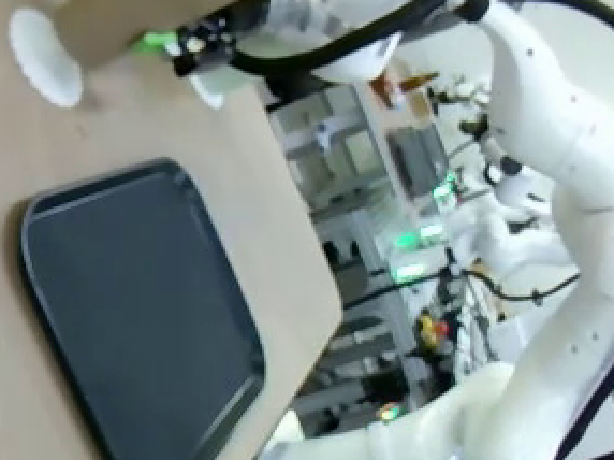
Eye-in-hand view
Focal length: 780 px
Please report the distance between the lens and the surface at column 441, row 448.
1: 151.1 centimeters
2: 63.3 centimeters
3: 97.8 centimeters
3: 97.8 centimeters
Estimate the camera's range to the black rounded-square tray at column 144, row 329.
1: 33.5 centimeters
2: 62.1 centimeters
2: 62.1 centimeters
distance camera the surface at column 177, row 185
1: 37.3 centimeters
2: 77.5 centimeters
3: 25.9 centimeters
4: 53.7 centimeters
2: 77.5 centimeters
